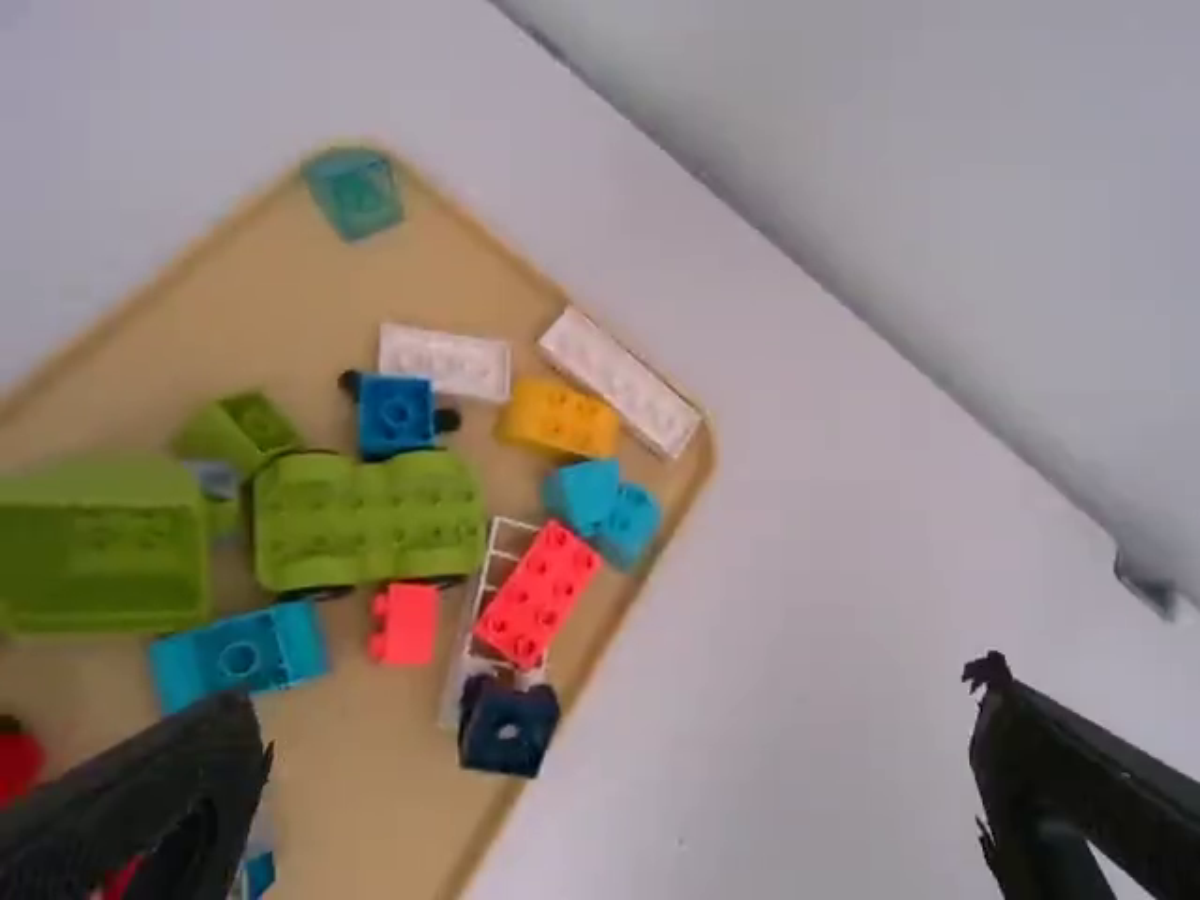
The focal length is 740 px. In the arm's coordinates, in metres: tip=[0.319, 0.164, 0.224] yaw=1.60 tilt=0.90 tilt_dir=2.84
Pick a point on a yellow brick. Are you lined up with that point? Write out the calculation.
Yellow brick: pixel (548, 413)
Where the gripper would land, going straight down: (399, 741)
Gap right in the picture ≈ 0.055 m
Gap up in the picture ≈ 0.154 m
Picture right, in the arm's axes = (cos(yaw), sin(yaw)) = (cos(1.60), sin(1.60)) = (-0.029, 1.000)
Picture up, in the arm's axes = (-sin(yaw), cos(yaw)) = (-1.000, -0.029)
Move = gap right × picture right + gap up × picture up = 0.055 × (-0.029, 1.000) + 0.154 × (-1.000, -0.029) = (-0.156, 0.051) m
New position = tip + move = (0.319, 0.164) + (-0.156, 0.051) = (0.163, 0.215) m
Length of the move = √((-0.156)² + 0.051²) = 0.164 m
Lined up (within 0.02 m)? 0.164 ≥ 0.02, so no
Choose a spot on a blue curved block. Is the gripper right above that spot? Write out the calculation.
Blue curved block: pixel (259, 651)
Where the gripper would land, going straight down: (399, 741)
Gap right in the picture ≈ -0.060 m
Gap up in the picture ≈ 0.033 m
Picture right, in the arm's axes = (cos(yaw), sin(yaw)) = (cos(1.60), sin(1.60)) = (-0.029, 1.000)
Picture up, in the arm's axes = (-sin(yaw), cos(yaw)) = (-1.000, -0.029)
Move = gap right × picture right + gap up × picture up = -0.060 × (-0.029, 1.000) + 0.033 × (-1.000, -0.029) = (-0.031, -0.061) m
New position = tip + move = (0.319, 0.164) + (-0.031, -0.061) = (0.288, 0.103) m
Length of the move = √((-0.031)² + (-0.061)²) = 0.068 m
Lined up (within 0.02 m)? 0.068 ≥ 0.02, so no
